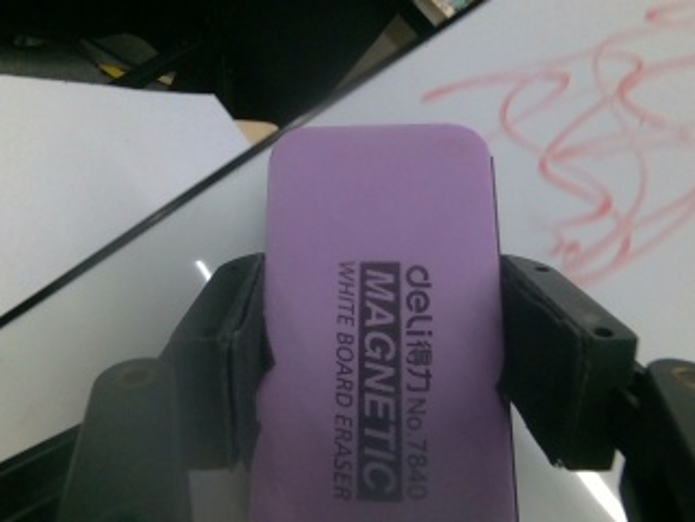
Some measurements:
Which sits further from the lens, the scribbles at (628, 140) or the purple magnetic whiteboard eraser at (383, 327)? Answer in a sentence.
Seen from the camera, of the purple magnetic whiteboard eraser at (383, 327) and the scribbles at (628, 140) the further one is the scribbles.
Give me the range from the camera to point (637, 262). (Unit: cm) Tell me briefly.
The depth of point (637, 262) is 12.5 cm.
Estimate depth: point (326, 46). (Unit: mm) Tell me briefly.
The z-distance from the camera to point (326, 46) is 1134 mm.
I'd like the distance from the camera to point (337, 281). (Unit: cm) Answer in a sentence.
Seen from the camera, point (337, 281) lies at a depth of 8.8 cm.
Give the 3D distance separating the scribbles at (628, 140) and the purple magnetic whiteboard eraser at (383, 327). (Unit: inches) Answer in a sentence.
Measured point to point, the scribbles at (628, 140) and the purple magnetic whiteboard eraser at (383, 327) are 3.9 in apart.
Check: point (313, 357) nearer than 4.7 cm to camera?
Nope.
